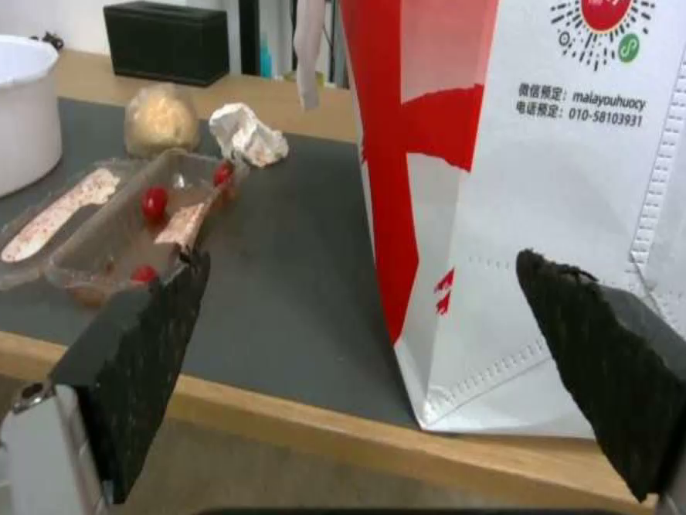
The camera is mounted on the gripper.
Estimate the camera's range to the spot at (128, 332). Measure in millimetres. No need to be exact.
83 millimetres
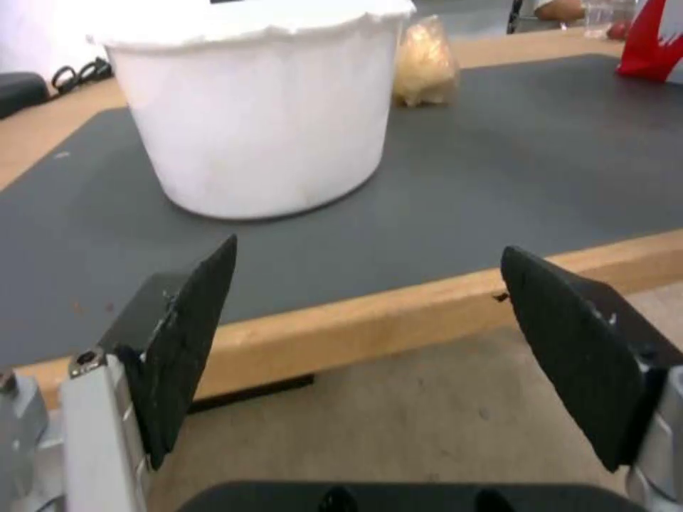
Estimate the camera's range to the spot at (119, 352). Measure in millimetres. No need to be exact.
79 millimetres
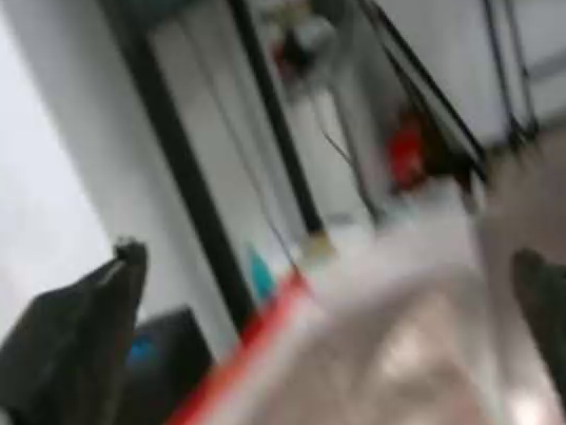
Estimate the camera's range to the spot at (192, 121). Measure in millimetres. No need to be exact.
1090 millimetres
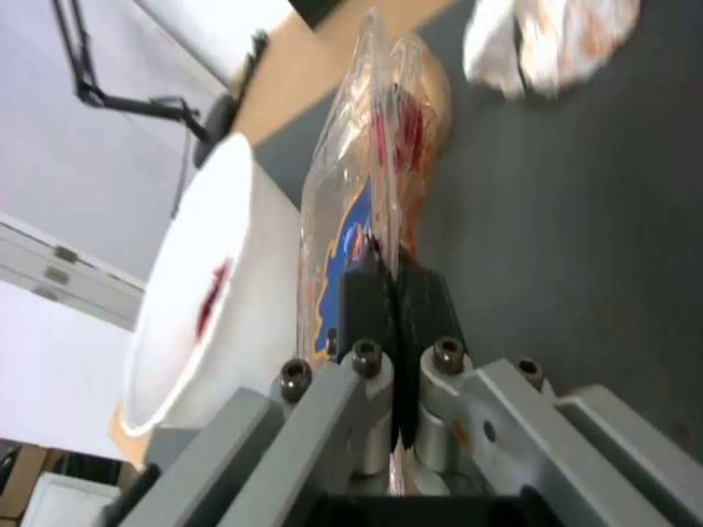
Estimate the camera's range to the spot at (337, 430). Measure in millimetres. No need to be exact.
73 millimetres
